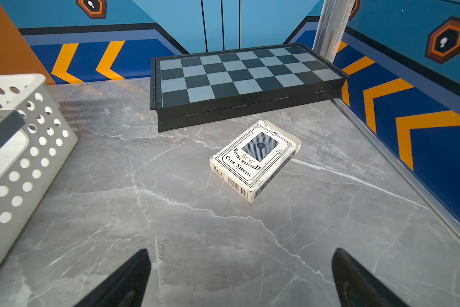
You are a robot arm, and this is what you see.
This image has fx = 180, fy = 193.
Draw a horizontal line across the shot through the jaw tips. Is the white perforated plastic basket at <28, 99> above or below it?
above
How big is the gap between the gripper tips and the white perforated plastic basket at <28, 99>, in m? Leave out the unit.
0.243
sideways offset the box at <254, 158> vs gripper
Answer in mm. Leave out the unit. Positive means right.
15
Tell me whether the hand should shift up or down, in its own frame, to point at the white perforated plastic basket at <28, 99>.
up
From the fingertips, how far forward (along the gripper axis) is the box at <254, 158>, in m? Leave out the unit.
0.127
